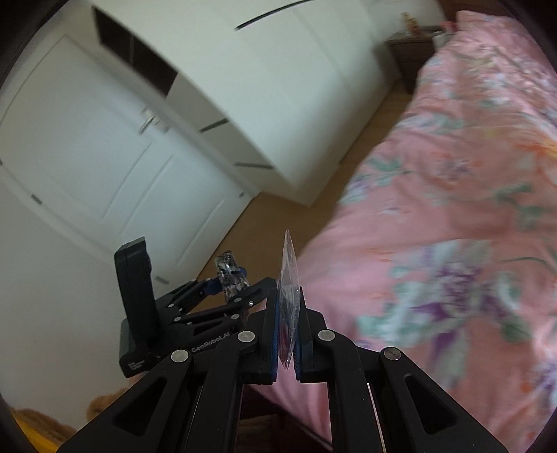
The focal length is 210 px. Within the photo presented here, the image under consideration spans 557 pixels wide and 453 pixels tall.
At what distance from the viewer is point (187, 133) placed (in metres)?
1.118

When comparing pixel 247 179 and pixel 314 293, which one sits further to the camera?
pixel 247 179

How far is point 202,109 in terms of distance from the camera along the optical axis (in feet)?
2.587

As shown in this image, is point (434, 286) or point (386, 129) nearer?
point (434, 286)

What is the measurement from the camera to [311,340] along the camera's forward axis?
72 mm

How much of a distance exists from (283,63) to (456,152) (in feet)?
2.981

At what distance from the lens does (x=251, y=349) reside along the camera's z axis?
67mm

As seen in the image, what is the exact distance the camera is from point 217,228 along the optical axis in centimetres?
148.4

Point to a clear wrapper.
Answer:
(288,279)

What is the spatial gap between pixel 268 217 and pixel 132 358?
1.244m

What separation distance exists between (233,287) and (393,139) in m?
0.420

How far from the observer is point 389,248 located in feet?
0.826

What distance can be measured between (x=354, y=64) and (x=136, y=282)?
1.583 m

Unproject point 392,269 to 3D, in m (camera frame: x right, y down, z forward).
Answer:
(0.131, 0.036, 0.229)

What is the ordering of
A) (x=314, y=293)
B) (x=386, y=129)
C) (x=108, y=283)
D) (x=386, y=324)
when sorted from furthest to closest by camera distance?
(x=386, y=129) → (x=108, y=283) → (x=314, y=293) → (x=386, y=324)

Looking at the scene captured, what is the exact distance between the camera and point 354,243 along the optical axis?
0.277 m

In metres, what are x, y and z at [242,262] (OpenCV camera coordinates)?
(-0.236, 0.136, 1.273)

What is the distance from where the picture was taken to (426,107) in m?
0.367
